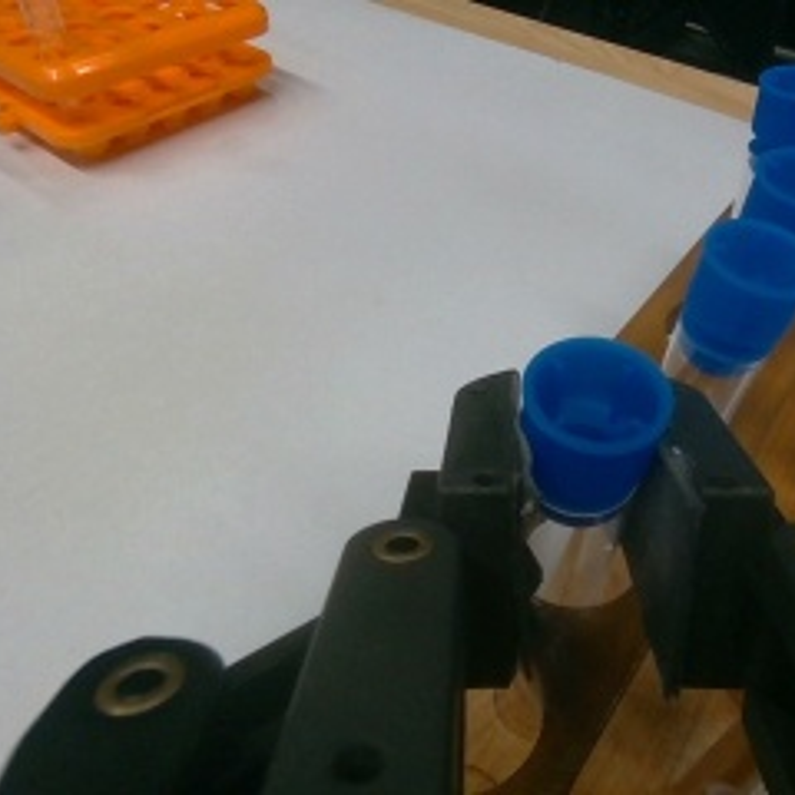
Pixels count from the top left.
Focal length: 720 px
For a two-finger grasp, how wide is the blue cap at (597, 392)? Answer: Best guess: 1.7 centimetres.
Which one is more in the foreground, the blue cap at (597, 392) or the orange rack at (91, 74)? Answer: The blue cap is closer to the camera.
